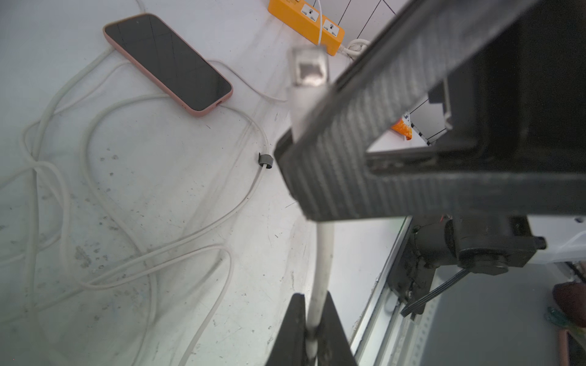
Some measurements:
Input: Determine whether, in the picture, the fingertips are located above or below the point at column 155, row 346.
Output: Above.
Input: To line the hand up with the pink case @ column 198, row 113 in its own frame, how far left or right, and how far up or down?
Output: 134 millimetres left, 45 millimetres up.
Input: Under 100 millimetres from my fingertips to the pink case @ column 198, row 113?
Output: No.
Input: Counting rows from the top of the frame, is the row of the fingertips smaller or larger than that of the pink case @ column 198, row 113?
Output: Larger.
